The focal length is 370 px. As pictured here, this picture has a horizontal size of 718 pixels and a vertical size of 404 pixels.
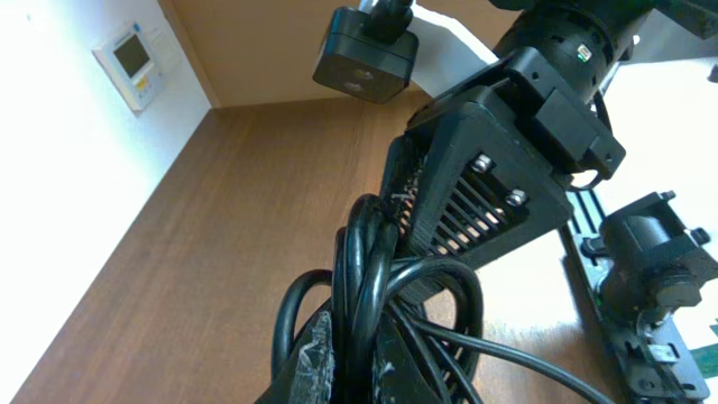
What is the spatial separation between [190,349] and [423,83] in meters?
0.478

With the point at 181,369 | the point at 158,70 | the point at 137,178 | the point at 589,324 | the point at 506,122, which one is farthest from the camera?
the point at 158,70

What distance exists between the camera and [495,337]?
1.449 feet

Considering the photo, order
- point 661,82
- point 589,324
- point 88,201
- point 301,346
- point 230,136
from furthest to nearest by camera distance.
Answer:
1. point 661,82
2. point 230,136
3. point 88,201
4. point 589,324
5. point 301,346

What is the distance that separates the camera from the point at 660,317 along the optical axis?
37.6 centimetres

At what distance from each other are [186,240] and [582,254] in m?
0.612

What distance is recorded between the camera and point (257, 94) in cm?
91.9

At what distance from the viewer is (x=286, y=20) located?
2.559 feet

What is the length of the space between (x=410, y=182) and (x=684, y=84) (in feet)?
8.477

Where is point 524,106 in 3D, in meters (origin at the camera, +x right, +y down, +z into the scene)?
(0.067, -0.039, 0.147)

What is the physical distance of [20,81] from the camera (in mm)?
502

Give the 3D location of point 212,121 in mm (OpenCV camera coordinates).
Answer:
(-366, -202, 905)

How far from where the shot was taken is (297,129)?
823 millimetres

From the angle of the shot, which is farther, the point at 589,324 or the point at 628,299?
the point at 589,324

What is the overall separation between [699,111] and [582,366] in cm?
211.2

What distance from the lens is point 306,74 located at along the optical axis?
2.839ft

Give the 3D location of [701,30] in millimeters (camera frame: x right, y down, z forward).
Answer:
(158, -80, 167)

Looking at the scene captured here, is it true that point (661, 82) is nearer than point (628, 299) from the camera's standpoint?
No

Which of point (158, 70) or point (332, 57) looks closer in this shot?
point (332, 57)

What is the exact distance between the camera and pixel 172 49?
800 mm

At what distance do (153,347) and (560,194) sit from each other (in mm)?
545

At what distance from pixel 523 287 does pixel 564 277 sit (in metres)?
0.058

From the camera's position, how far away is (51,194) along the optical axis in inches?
21.09
